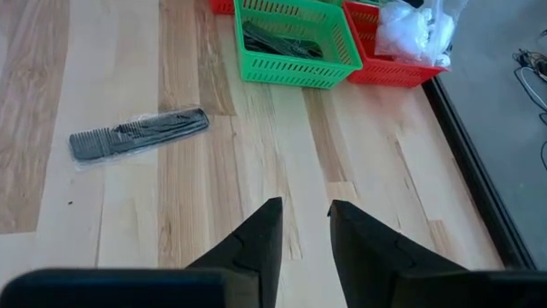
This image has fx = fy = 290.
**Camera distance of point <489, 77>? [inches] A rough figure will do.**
98 in

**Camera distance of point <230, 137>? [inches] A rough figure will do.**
13 in

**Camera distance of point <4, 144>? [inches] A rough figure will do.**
10 in

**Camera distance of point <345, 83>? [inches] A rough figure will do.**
17 in

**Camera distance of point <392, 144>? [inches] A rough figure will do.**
16 in

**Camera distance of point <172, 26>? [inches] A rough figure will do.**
15 in

